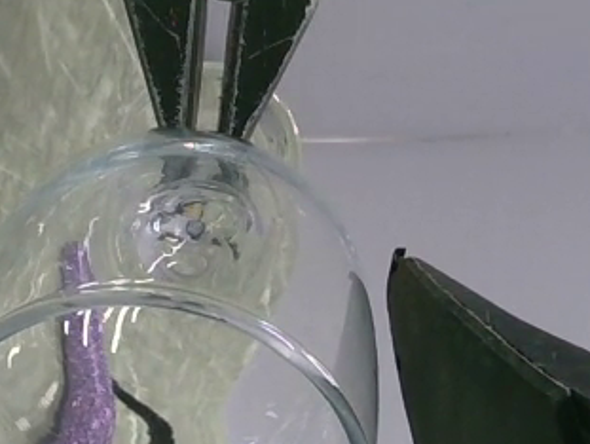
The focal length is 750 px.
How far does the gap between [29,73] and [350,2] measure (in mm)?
277

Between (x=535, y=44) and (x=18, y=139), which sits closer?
(x=18, y=139)

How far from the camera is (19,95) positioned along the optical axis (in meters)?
0.49

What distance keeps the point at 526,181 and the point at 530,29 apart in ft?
0.57

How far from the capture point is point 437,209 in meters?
0.78

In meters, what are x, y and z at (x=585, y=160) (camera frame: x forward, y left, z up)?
(0.741, -0.273, 0.060)

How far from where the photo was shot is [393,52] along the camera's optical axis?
2.245 ft

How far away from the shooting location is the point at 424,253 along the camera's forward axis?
29.96 inches

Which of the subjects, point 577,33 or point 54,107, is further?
point 577,33

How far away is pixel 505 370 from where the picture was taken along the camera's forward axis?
0.10 metres

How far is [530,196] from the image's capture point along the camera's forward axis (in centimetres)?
74.6

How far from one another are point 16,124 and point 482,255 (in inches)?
17.88

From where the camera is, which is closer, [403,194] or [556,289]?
[556,289]

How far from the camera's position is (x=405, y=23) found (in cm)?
64.5

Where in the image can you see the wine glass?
[156,397]

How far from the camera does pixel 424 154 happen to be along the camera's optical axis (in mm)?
809

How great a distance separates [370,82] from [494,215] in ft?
0.58

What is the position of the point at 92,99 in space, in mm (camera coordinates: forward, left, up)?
(561, 157, 95)
